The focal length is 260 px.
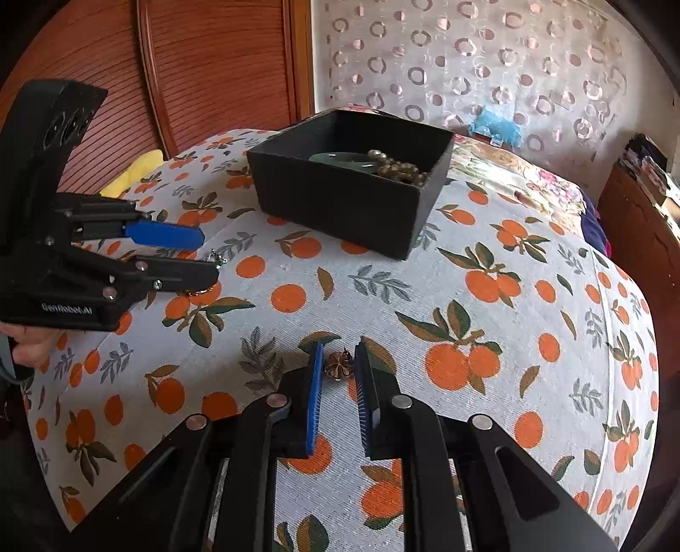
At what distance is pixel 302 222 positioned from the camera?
192 mm

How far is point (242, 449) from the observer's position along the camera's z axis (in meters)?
0.05

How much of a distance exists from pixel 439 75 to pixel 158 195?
1963 millimetres

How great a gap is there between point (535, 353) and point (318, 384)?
0.434 feet

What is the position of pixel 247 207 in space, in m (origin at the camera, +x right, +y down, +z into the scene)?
(-0.080, -0.070, 0.215)

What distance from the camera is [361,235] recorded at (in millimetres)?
170

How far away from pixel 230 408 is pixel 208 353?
35 millimetres

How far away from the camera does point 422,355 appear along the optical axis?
0.13 metres

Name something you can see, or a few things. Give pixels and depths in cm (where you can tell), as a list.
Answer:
- wooden wardrobe (191, 63)
- small brown flower-shaped brooch (338, 365): 12.4 cm

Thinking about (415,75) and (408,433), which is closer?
(408,433)

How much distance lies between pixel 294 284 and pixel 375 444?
0.12 meters

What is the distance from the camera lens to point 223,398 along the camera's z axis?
11.7 centimetres

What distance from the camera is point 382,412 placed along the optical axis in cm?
7.2

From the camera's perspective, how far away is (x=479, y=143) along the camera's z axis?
100.3cm

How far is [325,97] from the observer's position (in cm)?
183.3

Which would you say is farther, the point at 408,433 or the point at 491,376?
the point at 491,376

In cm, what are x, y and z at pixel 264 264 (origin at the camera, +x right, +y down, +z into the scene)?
(-5.0, -1.5, 17.2)
